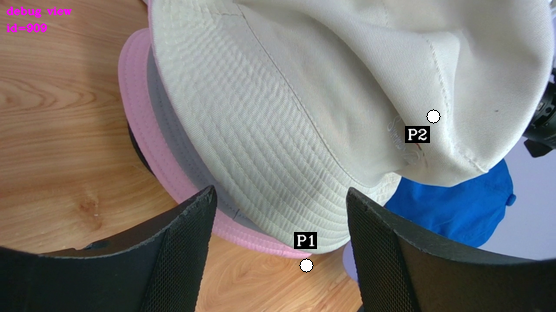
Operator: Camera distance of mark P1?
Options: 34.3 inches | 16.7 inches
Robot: 16.7 inches
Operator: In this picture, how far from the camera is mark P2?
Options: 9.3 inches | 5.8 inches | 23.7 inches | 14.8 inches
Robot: 5.8 inches
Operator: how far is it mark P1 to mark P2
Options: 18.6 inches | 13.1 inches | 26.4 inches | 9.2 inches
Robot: 13.1 inches
